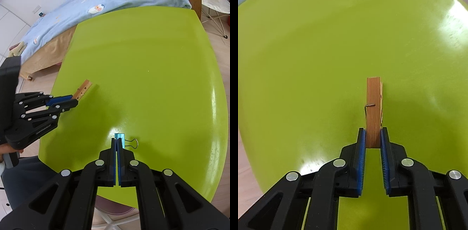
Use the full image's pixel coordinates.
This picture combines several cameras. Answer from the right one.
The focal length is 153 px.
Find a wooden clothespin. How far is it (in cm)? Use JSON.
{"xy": [373, 107], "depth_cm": 12.5}
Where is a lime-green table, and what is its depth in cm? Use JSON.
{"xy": [321, 39], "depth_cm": 17.6}
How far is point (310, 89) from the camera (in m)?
0.156
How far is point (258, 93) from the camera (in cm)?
15.4
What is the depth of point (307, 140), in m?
0.140
